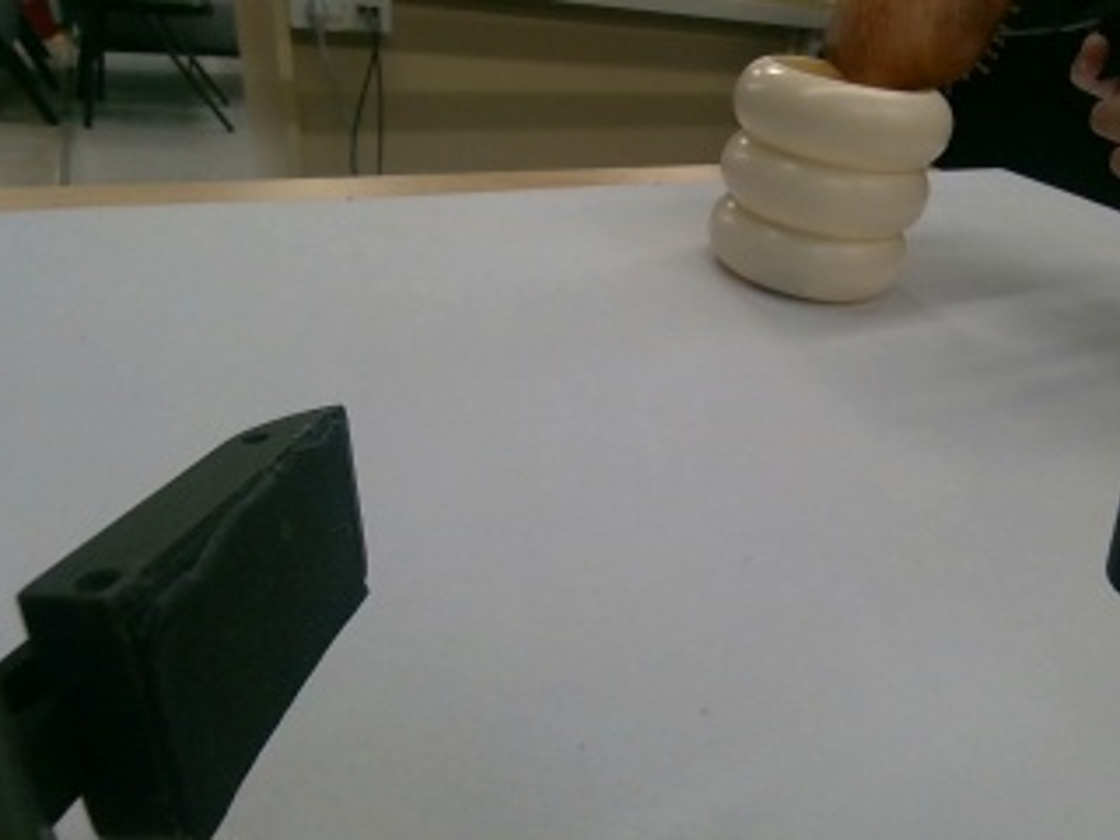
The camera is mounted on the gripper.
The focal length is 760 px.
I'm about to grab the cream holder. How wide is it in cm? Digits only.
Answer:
9.8
